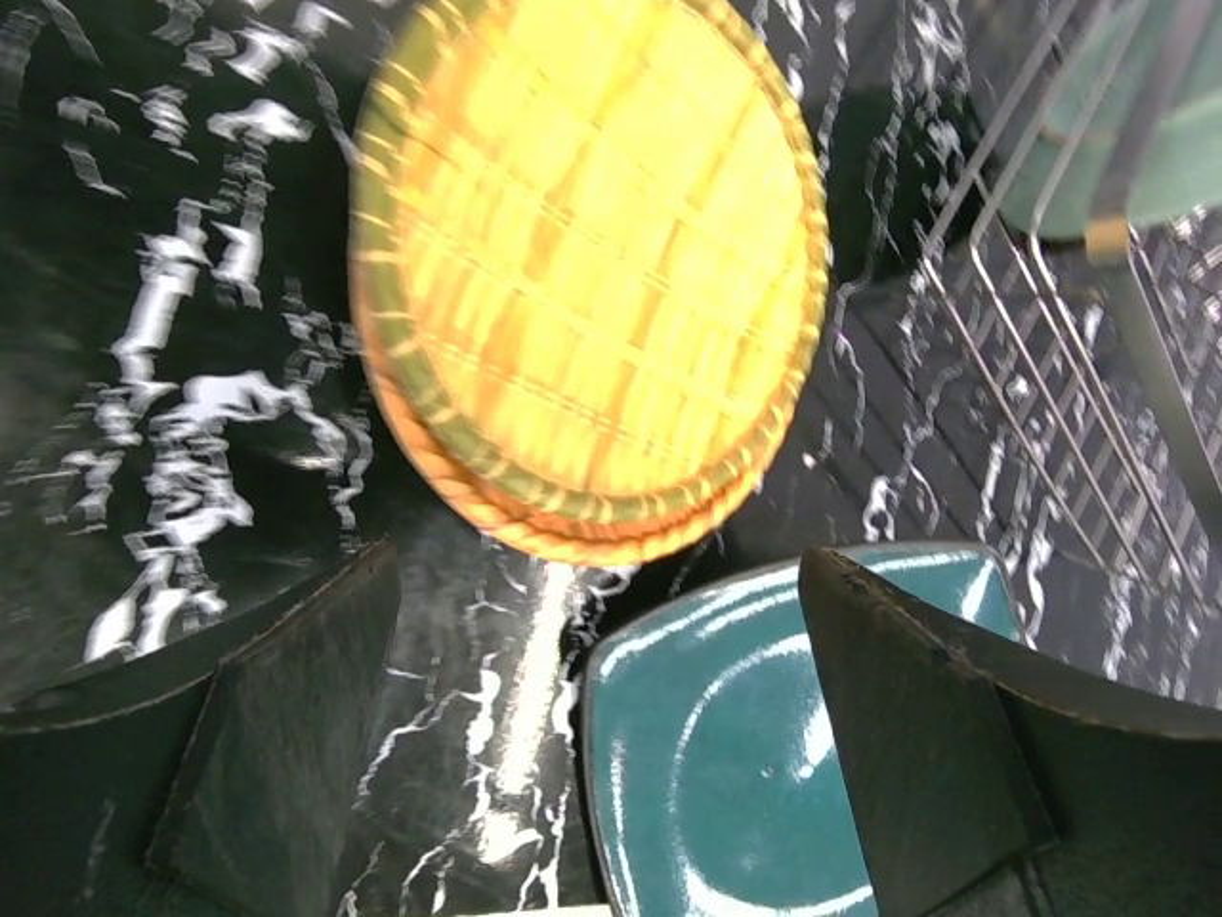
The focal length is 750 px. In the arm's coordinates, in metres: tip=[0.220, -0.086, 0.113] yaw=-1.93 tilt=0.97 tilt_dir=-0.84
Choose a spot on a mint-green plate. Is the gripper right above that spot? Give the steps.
Mint-green plate: pixel (1180, 176)
Going straight down, the gripper lands at: (415, 511)
Error right in the picture ≈ 0.243 m
Error up in the picture ≈ 0.122 m
Picture right, in the arm's axes = (cos(yaw), sin(yaw)) = (cos(-1.93), sin(-1.93)) = (-0.352, -0.936)
Picture up, in the arm's axes = (-sin(yaw), cos(yaw)) = (0.936, -0.352)
Move = error right × picture right + error up × picture up = 0.243 × (-0.352, -0.936) + 0.122 × (0.936, -0.352) = (0.029, -0.270) m
New position = tip + move = (0.220, -0.086) + (0.029, -0.270) = (0.249, -0.356) m
Length of the move = √(0.029² + (-0.270)²) = 0.272 m
Lined up (within 0.02 m)? 0.272 ≥ 0.02, so no
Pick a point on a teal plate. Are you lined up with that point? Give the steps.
Teal plate: pixel (715, 784)
Going straight down, the gripper lands at: (415, 511)
Error right in the picture ≈ 0.122 m
Error up in the picture ≈ -0.118 m
Picture right, in the arm's axes = (cos(yaw), sin(yaw)) = (cos(-1.93), sin(-1.93)) = (-0.352, -0.936)
Picture up, in the arm's axes = (-sin(yaw), cos(yaw)) = (0.936, -0.352)
Move = error right × picture right + error up × picture up = 0.122 × (-0.352, -0.936) + (-0.118) × (0.936, -0.352) = (-0.153, -0.073) m
New position = tip + move = (0.220, -0.086) + (-0.153, -0.073) = (0.067, -0.159) m
Length of the move = √((-0.153)² + (-0.073)²) = 0.170 m
Lined up (within 0.02 m)? 0.170 ≥ 0.02, so no
